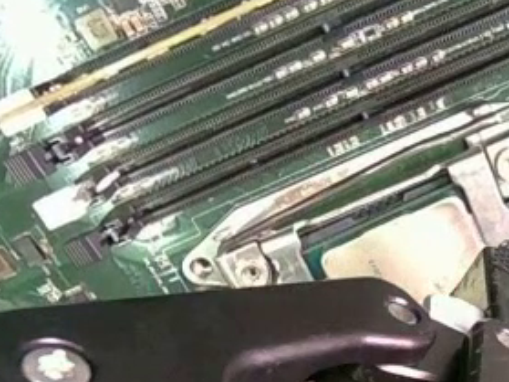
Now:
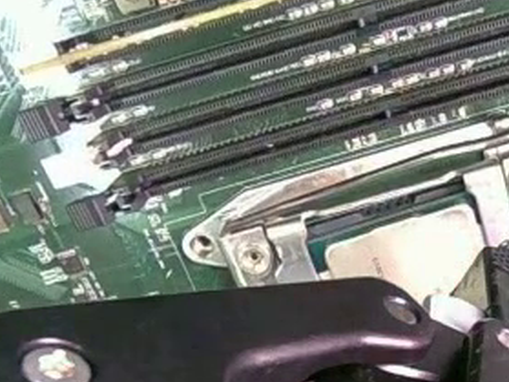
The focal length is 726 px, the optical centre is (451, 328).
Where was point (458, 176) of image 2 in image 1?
[443, 169]
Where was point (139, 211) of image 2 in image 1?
[136, 241]
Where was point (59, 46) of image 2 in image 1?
[34, 90]
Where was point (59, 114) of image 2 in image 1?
[43, 156]
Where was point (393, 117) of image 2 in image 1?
[371, 118]
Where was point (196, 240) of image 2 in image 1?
[195, 262]
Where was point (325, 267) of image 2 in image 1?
[323, 275]
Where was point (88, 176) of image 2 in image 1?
[81, 213]
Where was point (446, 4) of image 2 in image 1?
out of view
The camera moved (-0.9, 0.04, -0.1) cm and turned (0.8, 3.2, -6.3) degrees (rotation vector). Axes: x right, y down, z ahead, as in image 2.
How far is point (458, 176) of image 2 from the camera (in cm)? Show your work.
In image 1: (443, 169)
Lens distortion: small
Without the rotation = (443, 169) rotated by (-0.8, -3.2, 6.3) degrees = (419, 177)
Parallax in x = 419 - 458 = -39 px
Pixels from centre = 419 - 451 = -32 px
Depth = (focal length * move right - pixels from centre * move ahead) / parallax = (726 * (-0.9) - (-32) * (-0.1)) / (-39) = (-653.4 - 3.2) / (-39) = -656.6 / (-39) = 16.8 cm
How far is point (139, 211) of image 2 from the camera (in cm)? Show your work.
In image 1: (136, 241)
Lens distortion: small
Without the rotation = (136, 241) rotated by (-0.8, -3.2, 6.3) degrees = (99, 212)
Parallax in x = 99 - 139 = -40 px
Pixels from centre = 99 - 451 = -352 px
Depth = (focal length * move right - pixels from centre * move ahead) / parallax = (726 * (-0.9) - (-352) * (-0.1)) / (-40) = (-653.4 - 35.2) / (-40) = -688.6 / (-40) = 17.2 cm
